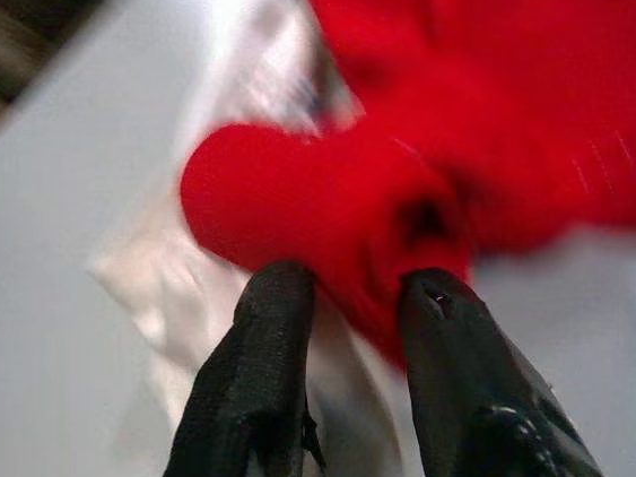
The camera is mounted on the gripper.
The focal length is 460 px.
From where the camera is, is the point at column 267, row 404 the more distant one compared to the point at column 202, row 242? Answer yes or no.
No

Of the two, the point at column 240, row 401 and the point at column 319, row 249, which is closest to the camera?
point at column 240, row 401

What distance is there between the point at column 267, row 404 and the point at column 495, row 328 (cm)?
3.7

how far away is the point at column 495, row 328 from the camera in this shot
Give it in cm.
7.2

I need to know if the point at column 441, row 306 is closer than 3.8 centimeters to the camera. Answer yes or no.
No

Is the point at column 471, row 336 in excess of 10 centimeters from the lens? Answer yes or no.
No

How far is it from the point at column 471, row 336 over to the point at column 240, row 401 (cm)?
3.5

